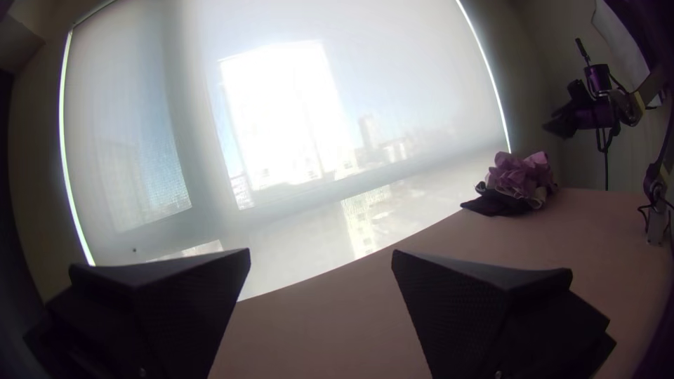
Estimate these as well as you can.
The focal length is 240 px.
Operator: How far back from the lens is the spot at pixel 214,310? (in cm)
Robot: 7.3 centimeters
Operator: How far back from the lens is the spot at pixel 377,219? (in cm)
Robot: 77.0 centimeters
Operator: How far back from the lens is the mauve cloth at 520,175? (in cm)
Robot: 52.6 centimeters
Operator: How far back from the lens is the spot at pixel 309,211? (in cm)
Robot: 71.2 centimeters
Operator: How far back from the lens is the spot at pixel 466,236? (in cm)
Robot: 53.2 centimeters
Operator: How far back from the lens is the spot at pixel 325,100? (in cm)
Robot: 69.5 centimeters
